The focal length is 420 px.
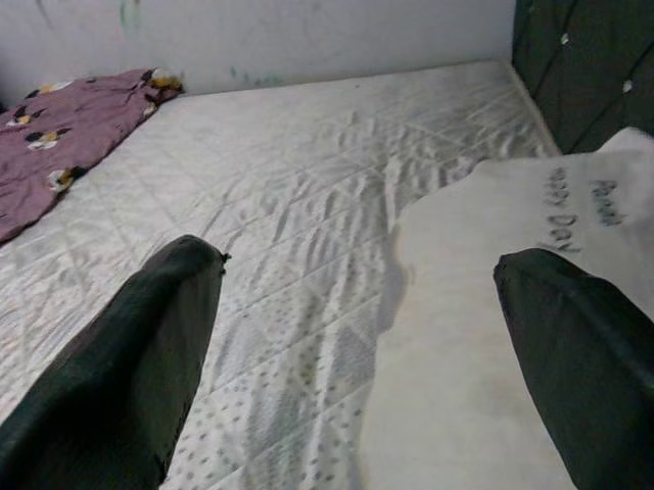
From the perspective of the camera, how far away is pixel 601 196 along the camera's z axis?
0.404 meters

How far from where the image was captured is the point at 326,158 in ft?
3.026

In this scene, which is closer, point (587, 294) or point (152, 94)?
point (587, 294)

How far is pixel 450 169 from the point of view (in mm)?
809

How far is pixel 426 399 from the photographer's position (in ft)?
1.017

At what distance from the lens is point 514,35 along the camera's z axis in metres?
1.101

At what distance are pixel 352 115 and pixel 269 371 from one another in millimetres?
747

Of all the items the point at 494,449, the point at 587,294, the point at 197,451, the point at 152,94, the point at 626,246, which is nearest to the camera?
the point at 587,294

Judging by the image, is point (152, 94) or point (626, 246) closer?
point (626, 246)

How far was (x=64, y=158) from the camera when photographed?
3.701 feet

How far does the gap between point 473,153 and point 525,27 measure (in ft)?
1.357

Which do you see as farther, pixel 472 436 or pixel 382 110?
pixel 382 110

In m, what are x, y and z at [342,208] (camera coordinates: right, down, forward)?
(0.028, -0.064, 0.771)

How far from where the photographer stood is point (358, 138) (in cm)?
97.3

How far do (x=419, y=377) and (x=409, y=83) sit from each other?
102.1 cm

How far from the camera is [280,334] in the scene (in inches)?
22.39

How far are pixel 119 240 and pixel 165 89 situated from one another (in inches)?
31.63

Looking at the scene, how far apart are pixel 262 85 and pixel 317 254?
91.3 centimetres

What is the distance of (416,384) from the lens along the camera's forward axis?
0.325 m

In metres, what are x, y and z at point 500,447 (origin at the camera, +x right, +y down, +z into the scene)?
(0.106, 0.126, 0.256)

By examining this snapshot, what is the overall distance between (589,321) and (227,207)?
0.811 meters

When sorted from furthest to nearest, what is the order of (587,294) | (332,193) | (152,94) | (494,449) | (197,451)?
(152,94)
(332,193)
(197,451)
(494,449)
(587,294)

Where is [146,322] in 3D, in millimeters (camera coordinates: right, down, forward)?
(-29, 12, 66)
